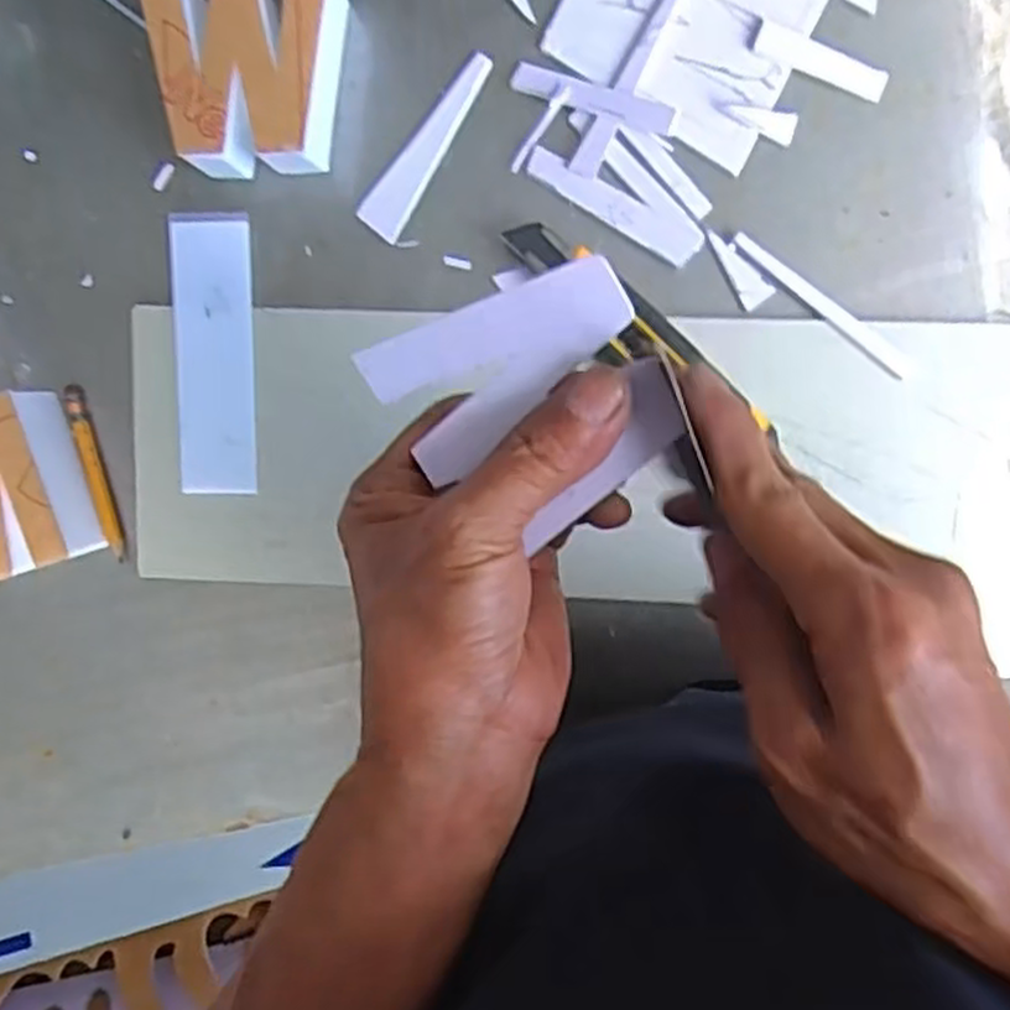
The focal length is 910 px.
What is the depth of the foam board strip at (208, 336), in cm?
45.4
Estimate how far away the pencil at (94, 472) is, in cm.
46.5
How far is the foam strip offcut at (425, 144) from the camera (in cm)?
43.9
